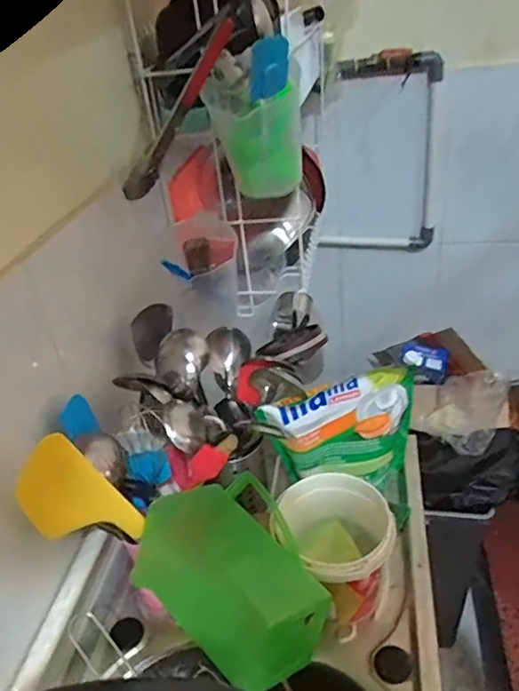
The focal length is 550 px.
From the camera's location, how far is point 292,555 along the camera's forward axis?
0.55 metres

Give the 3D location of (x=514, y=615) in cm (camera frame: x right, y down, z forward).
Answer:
(52.1, 55.4, 112.8)

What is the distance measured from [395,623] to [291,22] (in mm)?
884

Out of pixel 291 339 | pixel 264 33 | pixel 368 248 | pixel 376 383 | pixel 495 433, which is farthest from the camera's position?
pixel 368 248

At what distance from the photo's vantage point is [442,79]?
1073mm

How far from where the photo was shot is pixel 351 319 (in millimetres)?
1466

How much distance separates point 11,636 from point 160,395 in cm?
26.9

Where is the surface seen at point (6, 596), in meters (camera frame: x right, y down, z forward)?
(-0.233, 0.231, 0.508)

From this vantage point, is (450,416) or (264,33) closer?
(264,33)

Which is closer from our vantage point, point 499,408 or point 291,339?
point 291,339

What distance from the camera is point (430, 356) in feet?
3.74

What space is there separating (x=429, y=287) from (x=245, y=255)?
69.7cm

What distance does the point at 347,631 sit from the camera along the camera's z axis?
0.61m

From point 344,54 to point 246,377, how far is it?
2.511 feet

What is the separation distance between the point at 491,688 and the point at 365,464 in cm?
81.3

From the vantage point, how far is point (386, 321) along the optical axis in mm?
1470

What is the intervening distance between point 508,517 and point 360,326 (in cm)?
58.4

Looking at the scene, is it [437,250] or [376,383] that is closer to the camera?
[376,383]

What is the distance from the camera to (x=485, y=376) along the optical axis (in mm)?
1059

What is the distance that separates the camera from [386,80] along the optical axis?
3.652 ft

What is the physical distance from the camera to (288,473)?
76.8 cm

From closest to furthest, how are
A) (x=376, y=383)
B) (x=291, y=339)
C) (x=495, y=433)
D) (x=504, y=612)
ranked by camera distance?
(x=376, y=383)
(x=291, y=339)
(x=495, y=433)
(x=504, y=612)

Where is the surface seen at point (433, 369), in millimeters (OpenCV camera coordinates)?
(355, 50, 1126)
